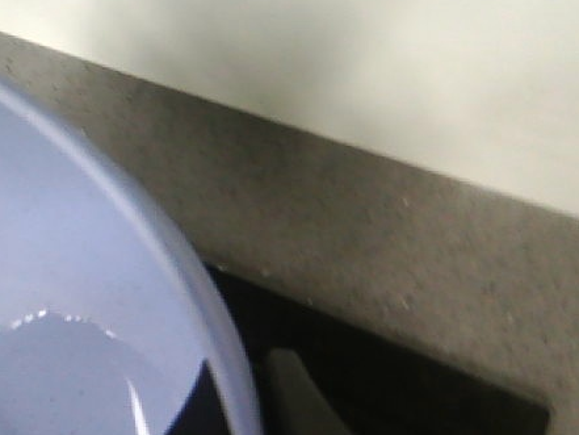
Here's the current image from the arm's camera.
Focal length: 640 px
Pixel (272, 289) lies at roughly 0.364 metres from the camera.
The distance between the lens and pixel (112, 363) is 0.143 metres.
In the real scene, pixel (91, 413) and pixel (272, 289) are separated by 0.224 metres, point to point.
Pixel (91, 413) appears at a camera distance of 0.143 metres.
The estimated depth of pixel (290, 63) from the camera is 0.357 metres.
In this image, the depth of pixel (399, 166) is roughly 0.396 metres.
